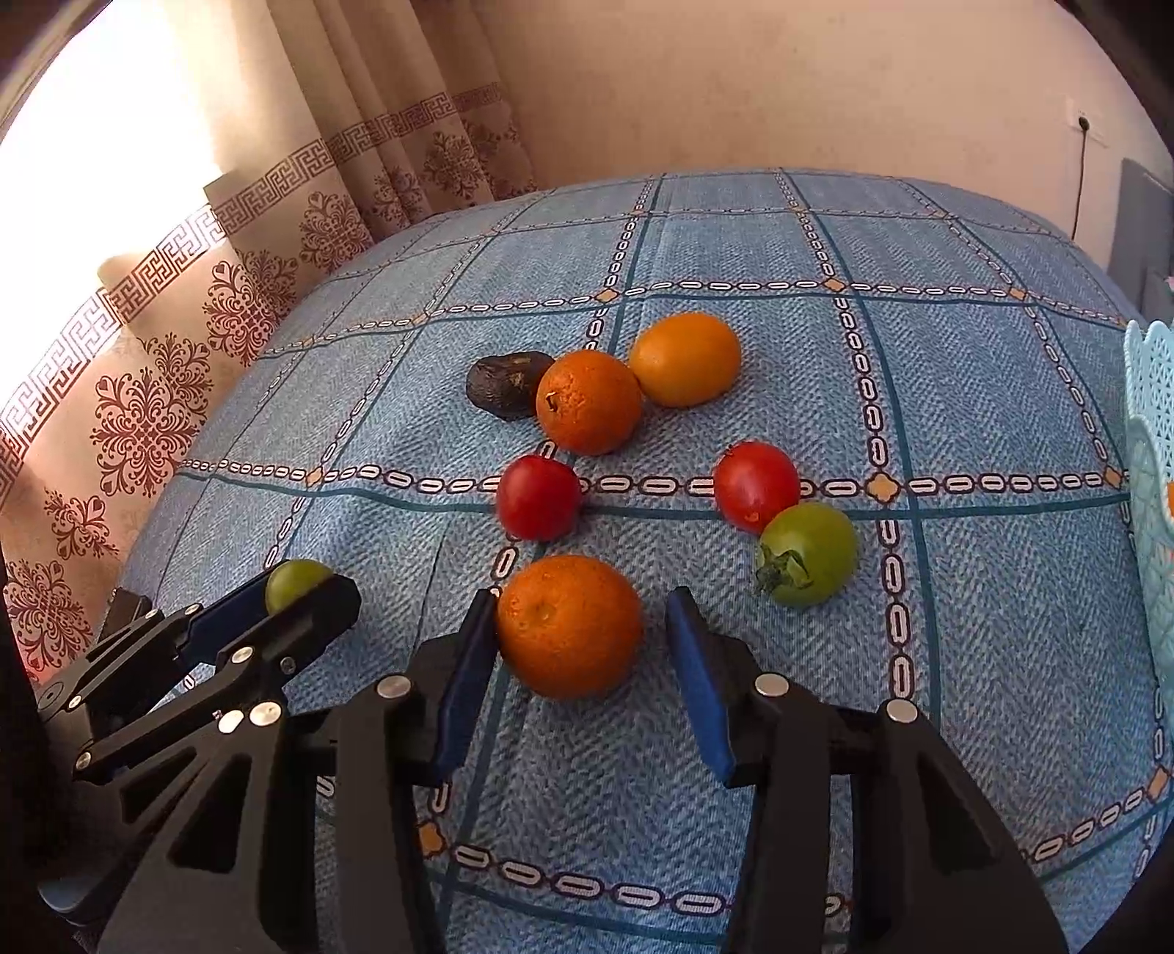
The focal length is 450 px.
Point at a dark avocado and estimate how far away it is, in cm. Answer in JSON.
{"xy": [508, 383], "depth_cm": 17.0}
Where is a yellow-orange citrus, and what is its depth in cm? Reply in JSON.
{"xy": [684, 357], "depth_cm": 15.3}
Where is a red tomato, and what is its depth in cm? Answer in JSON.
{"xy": [756, 484], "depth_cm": 12.1}
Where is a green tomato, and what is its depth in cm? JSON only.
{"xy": [806, 554], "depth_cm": 10.0}
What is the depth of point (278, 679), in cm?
9.1
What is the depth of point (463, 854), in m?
0.092
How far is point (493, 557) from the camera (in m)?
0.152
